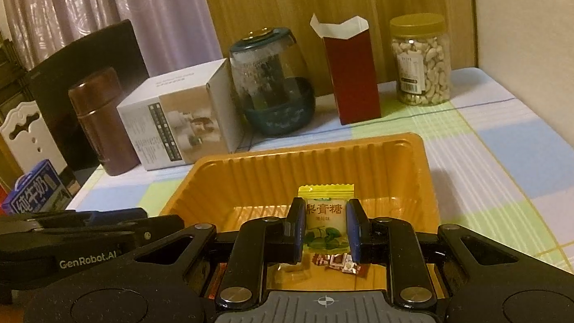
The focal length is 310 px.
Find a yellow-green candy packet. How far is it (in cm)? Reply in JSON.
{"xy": [326, 218], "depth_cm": 13.0}
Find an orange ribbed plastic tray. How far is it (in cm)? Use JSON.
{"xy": [310, 161], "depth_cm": 33.1}
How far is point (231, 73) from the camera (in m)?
0.516
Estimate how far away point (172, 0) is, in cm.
123.6
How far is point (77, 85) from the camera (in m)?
0.426
